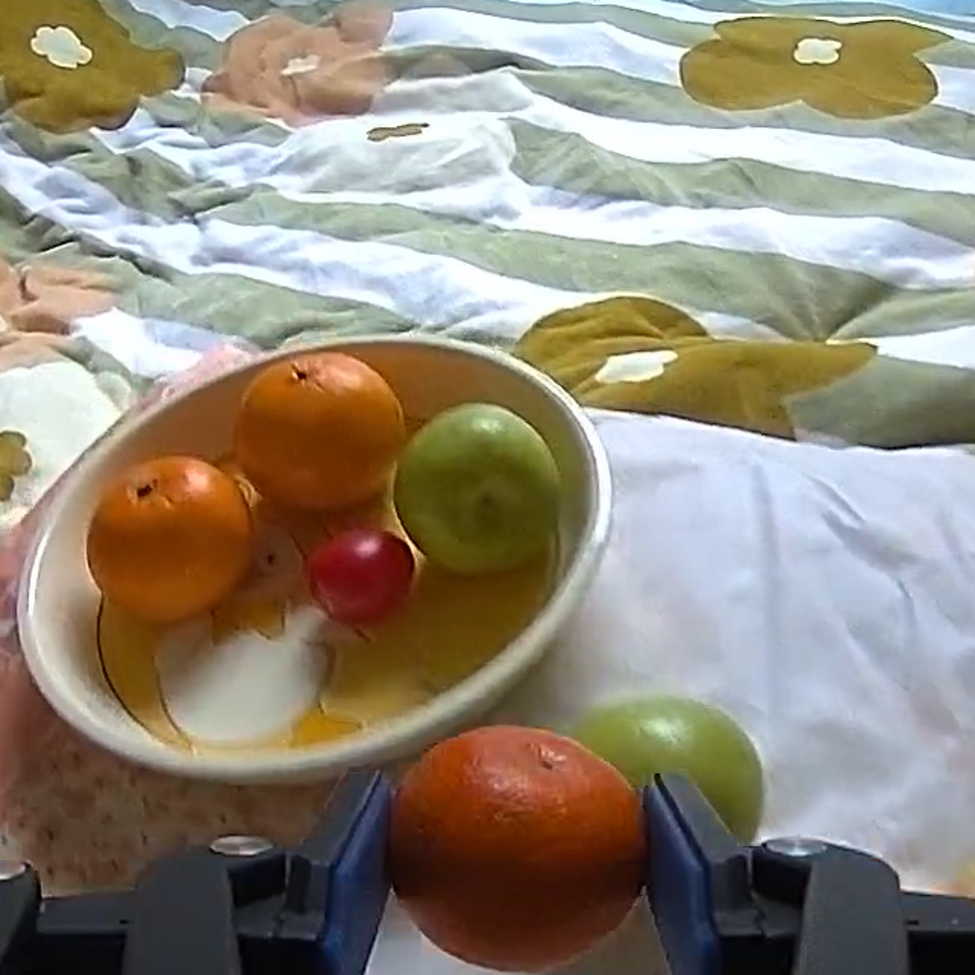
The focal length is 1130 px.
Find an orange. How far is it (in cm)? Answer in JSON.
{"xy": [519, 868], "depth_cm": 12.2}
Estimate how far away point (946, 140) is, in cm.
91.7
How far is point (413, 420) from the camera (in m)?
0.43
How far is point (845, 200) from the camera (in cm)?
87.6
